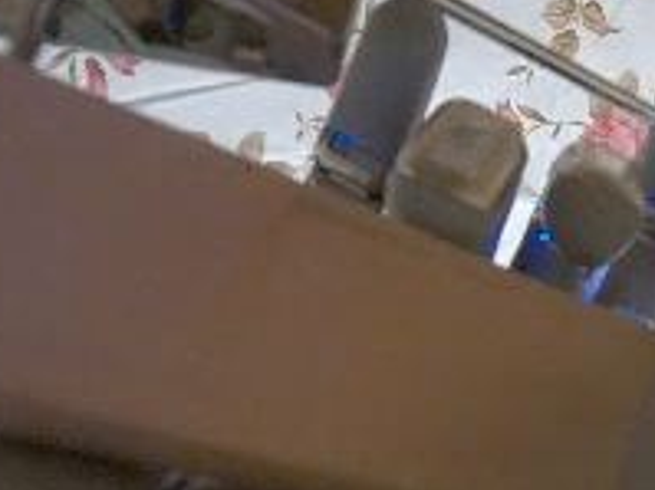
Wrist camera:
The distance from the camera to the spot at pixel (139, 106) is 45.0 cm.
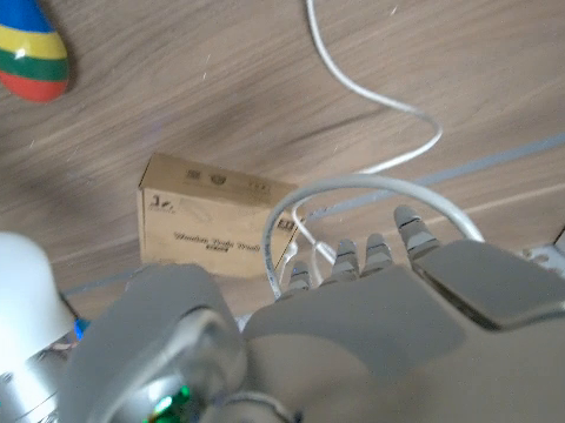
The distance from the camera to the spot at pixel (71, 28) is 23.5 cm.
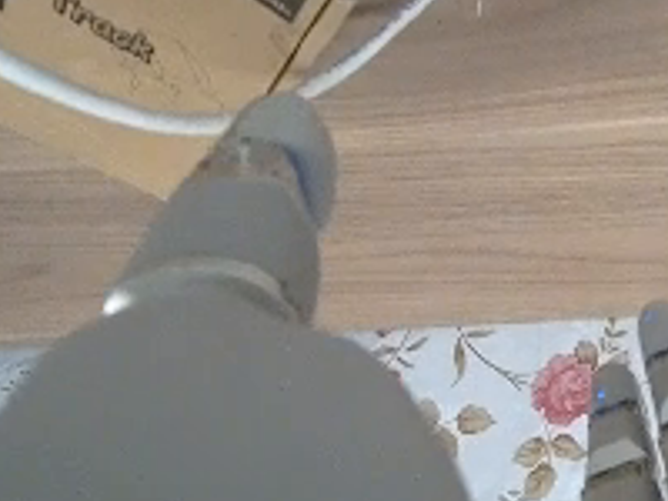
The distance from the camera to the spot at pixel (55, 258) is 52.4 cm.
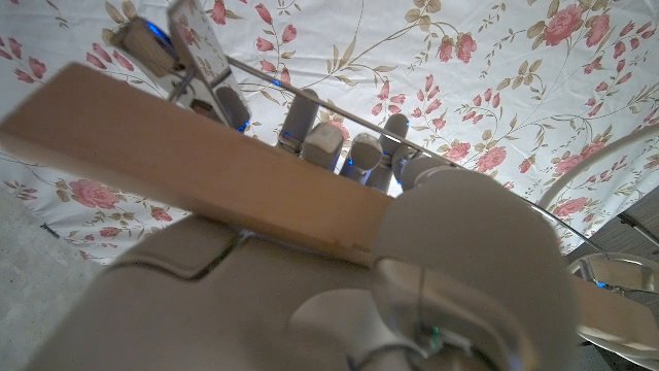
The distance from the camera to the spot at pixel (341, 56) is 33.7 cm.
